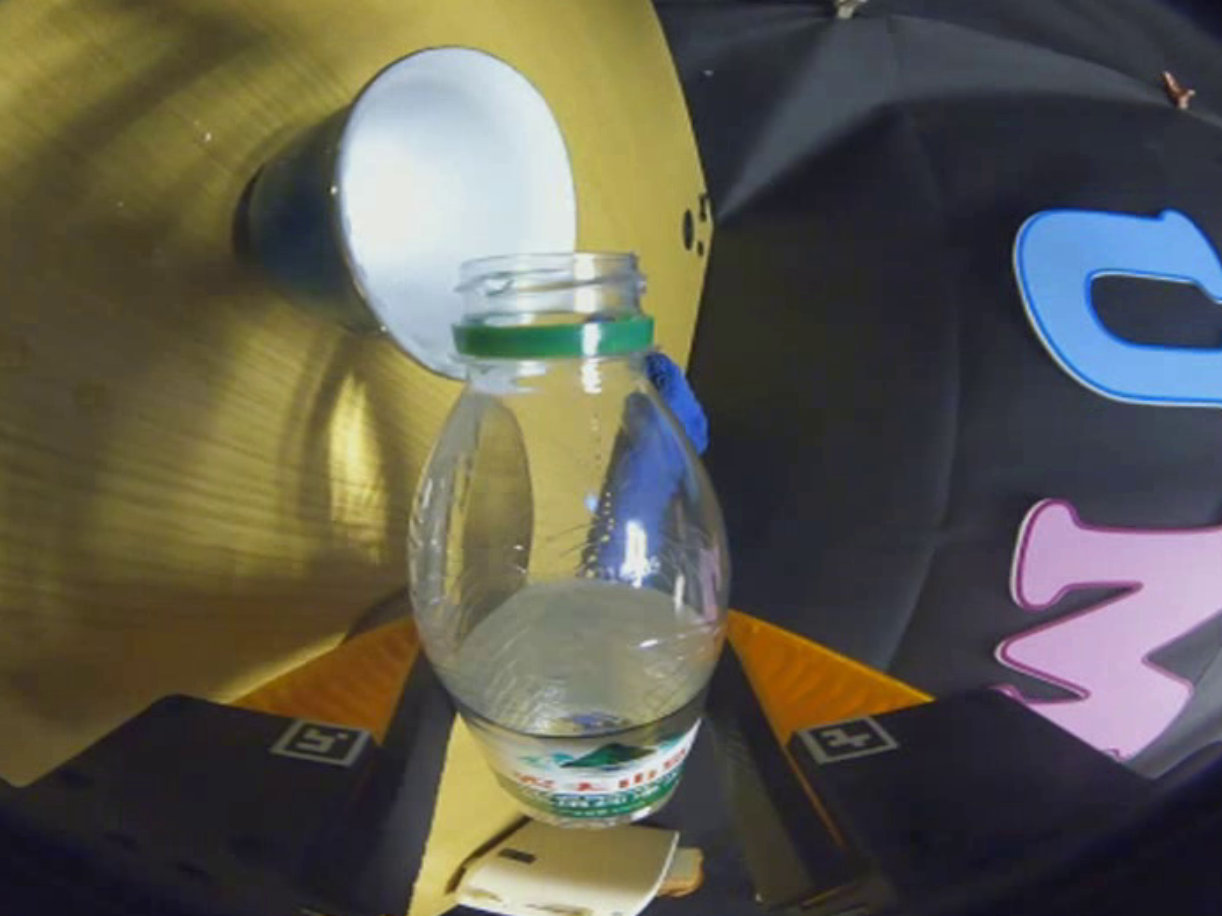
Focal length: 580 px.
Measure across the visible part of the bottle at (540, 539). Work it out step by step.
True size ≈ 5.6 cm
Edges: (410, 539), (723, 539)
Size in the image = 723 − 410 = 313 px
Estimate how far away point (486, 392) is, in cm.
9.3
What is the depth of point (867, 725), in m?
0.07
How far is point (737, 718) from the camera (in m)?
0.09
